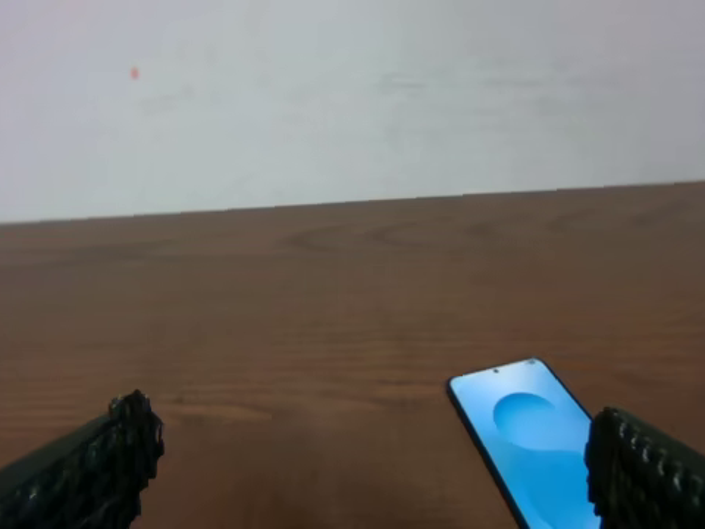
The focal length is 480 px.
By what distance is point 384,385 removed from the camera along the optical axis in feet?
1.107

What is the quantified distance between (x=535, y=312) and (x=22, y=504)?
0.391m

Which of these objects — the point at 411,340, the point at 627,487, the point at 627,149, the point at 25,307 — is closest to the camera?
the point at 627,487

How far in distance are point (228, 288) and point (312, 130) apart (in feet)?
0.749

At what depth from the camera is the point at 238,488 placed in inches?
10.81

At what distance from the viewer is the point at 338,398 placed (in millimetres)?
329

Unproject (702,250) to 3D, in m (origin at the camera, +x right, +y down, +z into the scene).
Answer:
(0.362, -0.014, 0.474)

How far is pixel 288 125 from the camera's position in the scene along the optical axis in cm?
57.0

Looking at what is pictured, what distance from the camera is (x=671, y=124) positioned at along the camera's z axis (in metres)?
0.597

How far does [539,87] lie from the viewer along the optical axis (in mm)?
564

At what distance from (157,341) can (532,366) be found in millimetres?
291

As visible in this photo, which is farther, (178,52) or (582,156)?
(582,156)

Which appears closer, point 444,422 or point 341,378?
point 444,422

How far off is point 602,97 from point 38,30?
645 mm

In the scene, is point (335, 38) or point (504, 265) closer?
point (504, 265)

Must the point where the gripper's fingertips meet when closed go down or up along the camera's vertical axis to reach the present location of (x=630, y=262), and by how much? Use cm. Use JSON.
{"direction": "up", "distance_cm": 3.6}

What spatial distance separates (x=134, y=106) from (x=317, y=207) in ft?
0.784

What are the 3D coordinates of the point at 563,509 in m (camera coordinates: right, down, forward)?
(0.110, 0.128, 0.243)

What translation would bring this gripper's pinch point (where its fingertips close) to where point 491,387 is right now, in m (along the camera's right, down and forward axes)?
(0.091, 0.049, 0.224)

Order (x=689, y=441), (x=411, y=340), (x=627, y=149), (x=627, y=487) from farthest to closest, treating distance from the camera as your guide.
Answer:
(x=627, y=149)
(x=411, y=340)
(x=689, y=441)
(x=627, y=487)

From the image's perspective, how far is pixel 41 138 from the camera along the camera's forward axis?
0.564m

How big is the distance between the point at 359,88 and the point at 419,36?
88 millimetres

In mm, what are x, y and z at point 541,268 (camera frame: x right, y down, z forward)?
(186, 4, 461)

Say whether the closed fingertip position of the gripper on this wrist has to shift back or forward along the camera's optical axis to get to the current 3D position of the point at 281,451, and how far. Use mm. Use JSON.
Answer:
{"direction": "forward", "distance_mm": 200}

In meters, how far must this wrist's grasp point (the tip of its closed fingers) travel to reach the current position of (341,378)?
0.255

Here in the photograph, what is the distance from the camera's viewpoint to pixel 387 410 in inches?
12.49

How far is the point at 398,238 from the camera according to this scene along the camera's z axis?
1.731 feet
